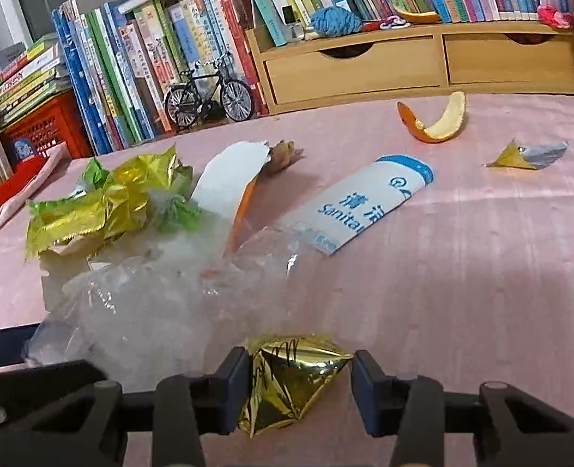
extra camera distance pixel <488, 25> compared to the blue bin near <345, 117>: Blue bin not visible
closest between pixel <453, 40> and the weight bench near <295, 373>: Can't see any weight bench
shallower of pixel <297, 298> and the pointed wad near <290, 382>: The pointed wad near <290, 382>
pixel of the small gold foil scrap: <521, 156>
